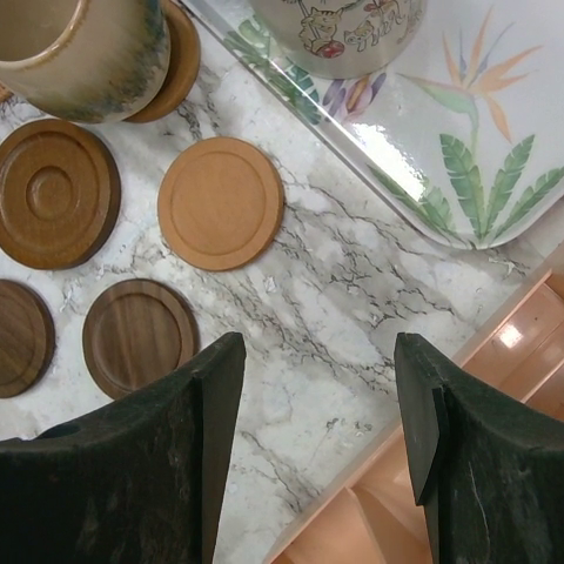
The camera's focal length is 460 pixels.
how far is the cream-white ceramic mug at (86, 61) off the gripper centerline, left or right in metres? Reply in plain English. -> 0.126 metres left or so.
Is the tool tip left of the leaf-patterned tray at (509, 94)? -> yes
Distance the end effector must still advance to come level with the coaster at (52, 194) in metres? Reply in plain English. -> Roughly 0.187 metres ahead of the tips.
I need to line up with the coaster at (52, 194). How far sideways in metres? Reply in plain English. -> I'd say 0.202 metres left.
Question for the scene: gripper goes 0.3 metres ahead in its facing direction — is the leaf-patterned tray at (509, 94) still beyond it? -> no
